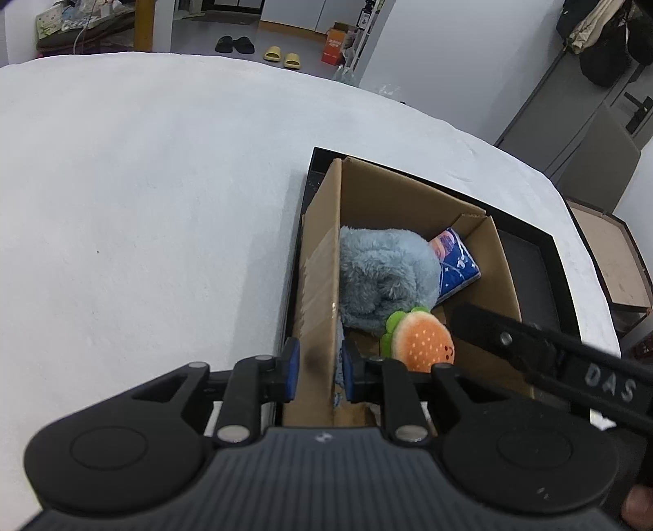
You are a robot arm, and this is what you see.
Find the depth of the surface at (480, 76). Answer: 118 cm.
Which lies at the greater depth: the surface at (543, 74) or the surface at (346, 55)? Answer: The surface at (346, 55).
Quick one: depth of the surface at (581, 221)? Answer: 59 cm.
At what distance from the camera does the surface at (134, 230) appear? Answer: 25 cm.
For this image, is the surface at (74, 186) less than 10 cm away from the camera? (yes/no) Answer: No.
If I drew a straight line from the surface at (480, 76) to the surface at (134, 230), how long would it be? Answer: 167 cm.
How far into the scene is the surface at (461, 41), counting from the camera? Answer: 103 cm.
